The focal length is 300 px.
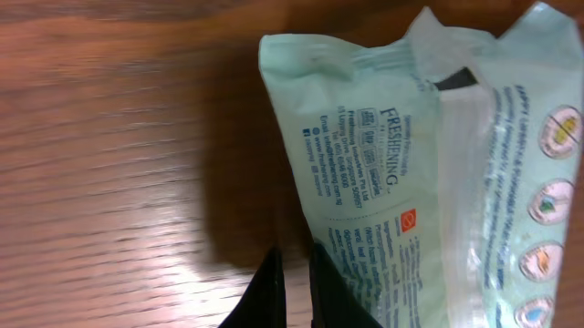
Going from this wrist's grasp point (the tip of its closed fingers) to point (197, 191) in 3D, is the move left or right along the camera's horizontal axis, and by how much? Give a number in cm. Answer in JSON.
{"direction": "left", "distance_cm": 2.9}

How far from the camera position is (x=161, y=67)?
8.4cm

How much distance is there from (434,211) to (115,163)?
103 millimetres

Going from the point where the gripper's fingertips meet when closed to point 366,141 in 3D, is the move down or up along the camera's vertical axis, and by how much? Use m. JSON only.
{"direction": "up", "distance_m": 0.041}

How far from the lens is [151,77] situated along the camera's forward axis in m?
0.084

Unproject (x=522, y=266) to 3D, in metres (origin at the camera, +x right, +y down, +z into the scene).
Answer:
(0.084, 0.037, 0.105)

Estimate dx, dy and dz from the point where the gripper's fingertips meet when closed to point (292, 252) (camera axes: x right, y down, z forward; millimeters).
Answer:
(1, -4, 6)

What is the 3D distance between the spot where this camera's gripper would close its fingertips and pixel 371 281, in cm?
2.7

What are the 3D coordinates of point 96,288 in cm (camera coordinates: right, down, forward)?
(-6.4, 4.2, 9.7)

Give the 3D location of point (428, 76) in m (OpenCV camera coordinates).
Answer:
(0.041, -0.026, 0.088)

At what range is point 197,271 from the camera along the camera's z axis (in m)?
0.099

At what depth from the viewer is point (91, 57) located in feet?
0.268

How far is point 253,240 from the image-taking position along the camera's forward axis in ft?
0.323

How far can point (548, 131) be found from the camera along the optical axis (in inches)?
3.61

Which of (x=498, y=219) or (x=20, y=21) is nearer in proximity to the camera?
(x=20, y=21)

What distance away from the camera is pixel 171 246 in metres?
0.096

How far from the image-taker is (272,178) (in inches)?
3.71

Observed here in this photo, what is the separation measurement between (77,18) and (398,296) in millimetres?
127

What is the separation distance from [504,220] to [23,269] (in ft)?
0.520

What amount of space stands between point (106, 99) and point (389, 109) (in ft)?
0.269

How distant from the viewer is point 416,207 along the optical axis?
9.7 centimetres

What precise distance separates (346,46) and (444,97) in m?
0.033

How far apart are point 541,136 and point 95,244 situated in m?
0.145
